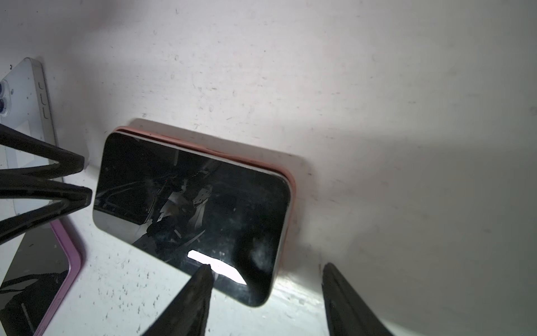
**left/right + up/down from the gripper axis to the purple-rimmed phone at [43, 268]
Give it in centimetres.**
Left by 20.8 cm, down by 7.3 cm

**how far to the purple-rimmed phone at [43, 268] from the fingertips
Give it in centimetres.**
Approximately 22.8 cm

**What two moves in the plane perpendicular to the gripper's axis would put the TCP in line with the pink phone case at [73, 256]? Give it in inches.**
Left by 6.7 in, down by 2.1 in

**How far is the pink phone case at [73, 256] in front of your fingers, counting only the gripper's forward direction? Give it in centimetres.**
Approximately 5.5 cm

